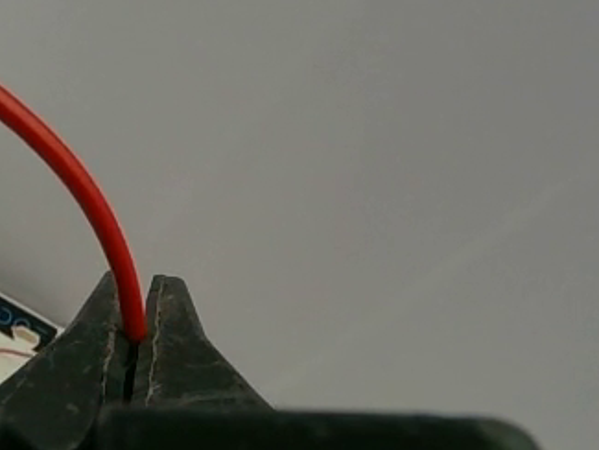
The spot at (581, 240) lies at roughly 53.6cm from the camera.
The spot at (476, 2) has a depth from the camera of 42.7cm.
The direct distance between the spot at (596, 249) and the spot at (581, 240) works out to 1.3cm.
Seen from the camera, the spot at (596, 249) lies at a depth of 53.9cm.
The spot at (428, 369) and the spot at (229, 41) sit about 34.6cm from each other.
